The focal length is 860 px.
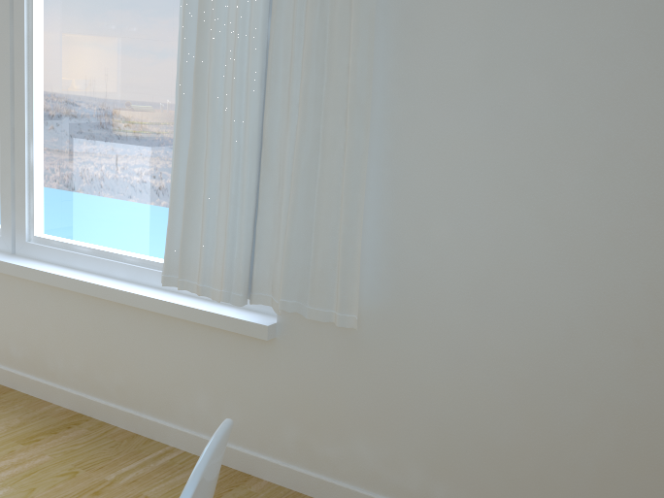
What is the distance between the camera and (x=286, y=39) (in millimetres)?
2518

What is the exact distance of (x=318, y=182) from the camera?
253 cm

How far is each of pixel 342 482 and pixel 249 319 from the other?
0.59m

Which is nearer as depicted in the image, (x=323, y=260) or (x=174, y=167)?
(x=323, y=260)

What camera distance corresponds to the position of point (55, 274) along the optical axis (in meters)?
3.22

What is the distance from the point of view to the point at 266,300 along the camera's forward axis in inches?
105

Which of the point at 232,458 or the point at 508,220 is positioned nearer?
the point at 508,220

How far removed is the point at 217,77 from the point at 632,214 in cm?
127

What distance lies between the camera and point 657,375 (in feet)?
7.14

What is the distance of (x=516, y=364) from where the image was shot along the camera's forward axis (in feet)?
7.76

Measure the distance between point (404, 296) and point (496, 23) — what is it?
31.7 inches

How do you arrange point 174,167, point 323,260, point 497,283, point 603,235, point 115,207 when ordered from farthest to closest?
point 115,207, point 174,167, point 323,260, point 497,283, point 603,235

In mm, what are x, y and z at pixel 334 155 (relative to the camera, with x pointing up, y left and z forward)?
(271, -7, 2487)

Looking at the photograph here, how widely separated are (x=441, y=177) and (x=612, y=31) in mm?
581

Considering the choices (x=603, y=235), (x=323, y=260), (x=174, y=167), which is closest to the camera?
(x=603, y=235)

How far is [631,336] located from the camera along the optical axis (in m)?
2.20

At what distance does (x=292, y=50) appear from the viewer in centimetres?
250

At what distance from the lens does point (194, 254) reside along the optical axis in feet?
9.06

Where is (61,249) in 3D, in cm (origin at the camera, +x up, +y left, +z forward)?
(0, 107, 336)

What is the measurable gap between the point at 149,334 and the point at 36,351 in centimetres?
64

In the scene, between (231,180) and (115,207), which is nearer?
(231,180)

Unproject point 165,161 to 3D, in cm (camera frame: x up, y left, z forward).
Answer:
(31, 59, 304)

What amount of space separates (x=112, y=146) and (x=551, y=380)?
1.80 metres
